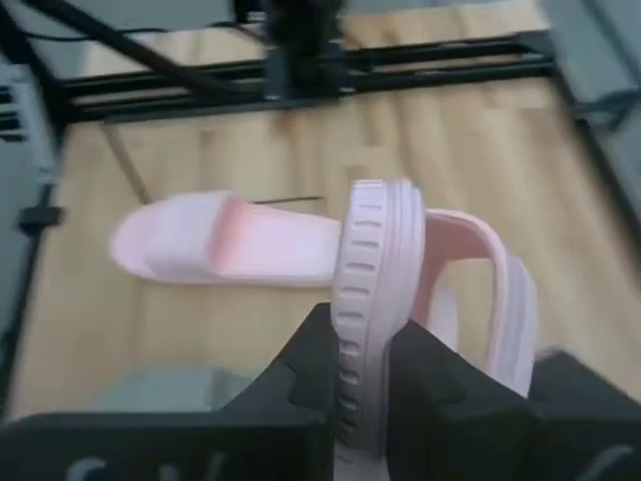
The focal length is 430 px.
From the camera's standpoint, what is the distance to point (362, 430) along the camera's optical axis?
0.090 metres

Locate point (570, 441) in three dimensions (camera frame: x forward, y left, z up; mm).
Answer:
(37, -21, -17)

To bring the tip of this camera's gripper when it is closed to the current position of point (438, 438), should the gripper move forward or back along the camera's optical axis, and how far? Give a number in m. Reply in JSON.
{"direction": "back", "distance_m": 0.047}

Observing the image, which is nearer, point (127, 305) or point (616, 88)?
point (127, 305)

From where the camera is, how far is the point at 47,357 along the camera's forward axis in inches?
18.76

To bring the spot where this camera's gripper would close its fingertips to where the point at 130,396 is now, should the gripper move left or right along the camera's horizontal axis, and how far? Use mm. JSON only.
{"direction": "left", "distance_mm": 173}

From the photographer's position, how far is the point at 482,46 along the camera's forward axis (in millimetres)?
670

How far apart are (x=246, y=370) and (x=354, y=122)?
38.0 centimetres

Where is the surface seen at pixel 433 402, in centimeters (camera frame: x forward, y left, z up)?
(6.3, -1.6, -2.4)

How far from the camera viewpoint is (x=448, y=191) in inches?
22.35

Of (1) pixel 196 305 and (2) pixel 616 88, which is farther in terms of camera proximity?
(2) pixel 616 88

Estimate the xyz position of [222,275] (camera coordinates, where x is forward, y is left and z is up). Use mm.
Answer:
(431, 98, -35)

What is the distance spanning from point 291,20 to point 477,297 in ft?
1.376

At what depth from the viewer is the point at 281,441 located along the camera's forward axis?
0.115 ft

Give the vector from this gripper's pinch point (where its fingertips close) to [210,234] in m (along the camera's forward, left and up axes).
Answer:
(0.313, 0.116, 0.025)

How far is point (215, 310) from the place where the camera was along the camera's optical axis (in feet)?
1.483

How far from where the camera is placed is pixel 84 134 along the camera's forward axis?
0.630m

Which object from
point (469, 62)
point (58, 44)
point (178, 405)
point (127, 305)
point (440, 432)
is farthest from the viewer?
point (469, 62)

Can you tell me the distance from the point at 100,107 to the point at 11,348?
14.05 inches

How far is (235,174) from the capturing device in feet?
1.931

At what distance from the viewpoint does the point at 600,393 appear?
1.169ft

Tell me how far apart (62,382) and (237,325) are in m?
0.207

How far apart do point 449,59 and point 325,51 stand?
0.201m

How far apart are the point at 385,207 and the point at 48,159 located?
0.630 m

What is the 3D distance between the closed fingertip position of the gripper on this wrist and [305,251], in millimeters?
337

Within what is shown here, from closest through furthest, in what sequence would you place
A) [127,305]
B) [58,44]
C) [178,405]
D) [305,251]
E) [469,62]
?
[178,405] < [305,251] < [127,305] < [58,44] < [469,62]

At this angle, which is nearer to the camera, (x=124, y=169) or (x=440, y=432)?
(x=440, y=432)
